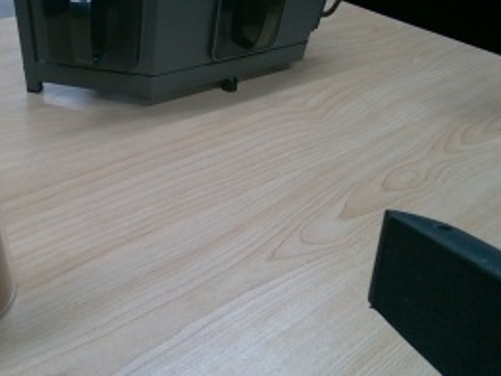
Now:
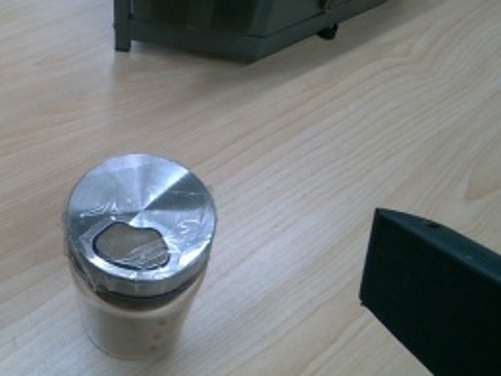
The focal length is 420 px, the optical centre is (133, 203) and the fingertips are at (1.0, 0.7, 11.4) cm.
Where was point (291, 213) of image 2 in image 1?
[156, 221]
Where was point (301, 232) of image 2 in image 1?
[161, 237]
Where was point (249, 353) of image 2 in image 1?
[71, 344]
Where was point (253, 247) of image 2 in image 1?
[107, 248]
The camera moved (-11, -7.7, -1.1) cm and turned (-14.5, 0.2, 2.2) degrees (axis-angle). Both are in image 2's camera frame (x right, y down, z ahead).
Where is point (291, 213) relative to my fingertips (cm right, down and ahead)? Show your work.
In image 1: (156, 221)
Lens distortion: small
With the camera's turn undone = (156, 221) rotated by (14.5, -0.2, -2.2) degrees = (154, 113)
Shift in x = 154 − 291 = -137 px
Pixels from centre = 154 − 133 = 21 px
Depth = (focal length × move right − pixels from centre × move ahead) ÷ shift = (420 × (-11) − 21 × (-1.1)) ÷ (-137) = (-4620 − (-23.1)) ÷ (-137) = -4596.9 ÷ (-137) = 33.6 cm
Right of the camera = (x − centre x) × depth ÷ focal length = (291 − 133) × 33.6 ÷ 420 = 12.6 cm
Down from the camera = (y − centre y) × depth ÷ focal length = (213 − 203) × 33.6 ÷ 420 = 0.8 cm
Offset = (right, down, depth) − fingertips = (12.6, 0.8, 33.6) − (1.0, 0.7, 11.4) = (11.6, 0.1, 22.2) cm
Would closing now pinch that exact spot? no
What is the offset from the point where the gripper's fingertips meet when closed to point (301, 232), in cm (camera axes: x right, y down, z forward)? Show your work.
In image 1: (161, 237)
Lens distortion: small
With the camera's turn undone = (161, 237) rotated by (14.5, -0.2, -2.2) degrees = (159, 129)
Shift in x = 159 − 301 = -142 px
Pixels from centre = 159 − 133 = 26 px
Depth = (focal length × move right − pixels from centre × move ahead) ÷ shift = (420 × (-11) − 26 × (-1.1)) ÷ (-142) = (-4620 − (-28.6)) ÷ (-142) = -4591.4 ÷ (-142) = 32.3 cm
Right of the camera = (x − centre x) × depth ÷ focal length = (301 − 133) × 32.3 ÷ 420 = 12.9 cm
Down from the camera = (y − centre y) × depth ÷ focal length = (232 − 203) × 32.3 ÷ 420 = 2.2 cm
Offset = (right, down, depth) − fingertips = (12.9, 2.2, 32.3) − (1.0, 0.7, 11.4) = (11.9, 1.5, 20.9) cm
Would closing now pinch that exact spot? no
